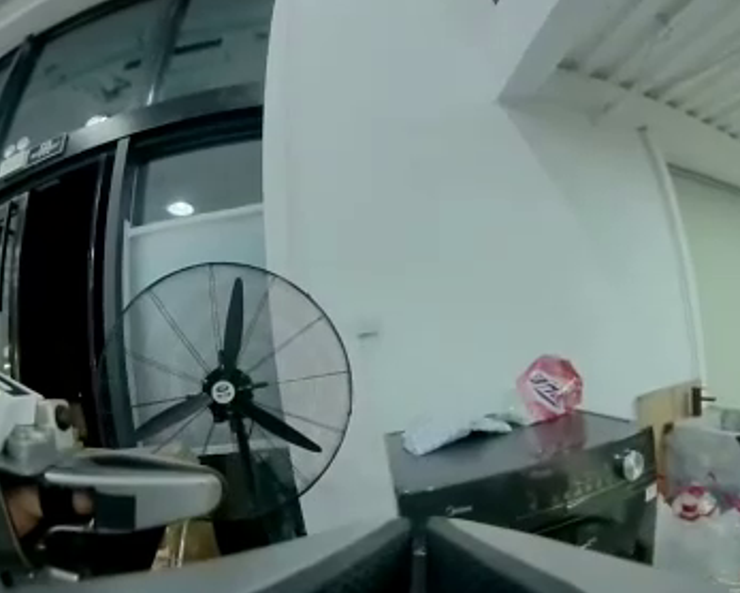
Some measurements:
Between the surface at (525, 414) and the surface at (427, 84), the one more in the foreground is the surface at (525, 414).
As far as I can tell, the surface at (442, 350) is 1.31 meters from the camera.
From where the picture was taken, the surface at (600, 103) is about 1.66 meters away.
From the viewpoint of this photo, the surface at (532, 355) is 1.33 meters away.
The distance from the camera to the surface at (538, 201) is 1.50 meters.
